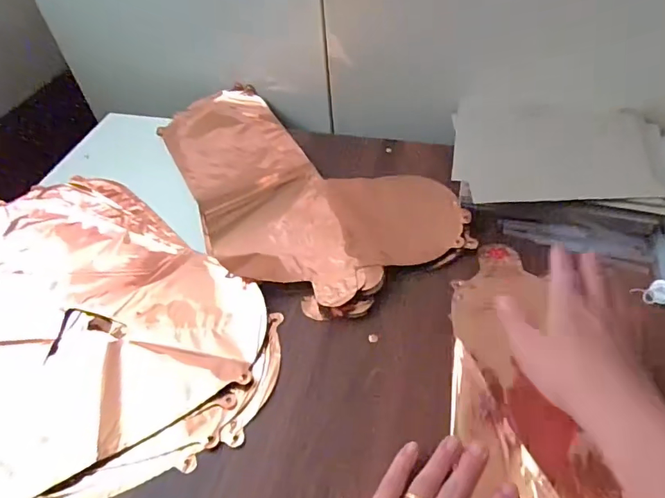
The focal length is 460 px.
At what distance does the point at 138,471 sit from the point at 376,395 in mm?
193

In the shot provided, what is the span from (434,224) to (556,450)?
0.235m

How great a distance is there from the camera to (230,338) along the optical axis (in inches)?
16.57

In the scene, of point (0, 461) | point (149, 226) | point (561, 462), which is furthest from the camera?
point (149, 226)

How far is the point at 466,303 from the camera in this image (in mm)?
437

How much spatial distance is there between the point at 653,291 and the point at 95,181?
643 mm

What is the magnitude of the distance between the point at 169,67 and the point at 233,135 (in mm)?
280

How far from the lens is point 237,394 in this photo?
389 millimetres

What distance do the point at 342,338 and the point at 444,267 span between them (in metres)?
0.129

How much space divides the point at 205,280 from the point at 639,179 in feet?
1.517

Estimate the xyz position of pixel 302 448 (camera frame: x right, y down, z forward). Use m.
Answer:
(-0.023, 0.156, 0.362)

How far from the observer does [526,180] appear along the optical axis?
1.645ft

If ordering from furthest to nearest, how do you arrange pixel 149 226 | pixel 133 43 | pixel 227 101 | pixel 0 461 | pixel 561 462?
pixel 133 43, pixel 227 101, pixel 149 226, pixel 0 461, pixel 561 462

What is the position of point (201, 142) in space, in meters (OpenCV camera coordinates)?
(-0.179, -0.146, 0.631)

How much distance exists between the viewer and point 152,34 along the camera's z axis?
0.781 meters

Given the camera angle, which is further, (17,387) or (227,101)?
(227,101)

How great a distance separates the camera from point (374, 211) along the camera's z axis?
501mm

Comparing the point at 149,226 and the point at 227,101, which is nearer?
the point at 149,226

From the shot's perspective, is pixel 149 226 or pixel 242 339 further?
pixel 149 226

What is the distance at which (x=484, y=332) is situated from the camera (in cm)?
41.3

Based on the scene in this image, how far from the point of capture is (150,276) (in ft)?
1.578

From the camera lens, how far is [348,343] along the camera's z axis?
1.378 feet

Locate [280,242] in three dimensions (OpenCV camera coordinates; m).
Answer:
(-0.055, -0.006, 0.488)
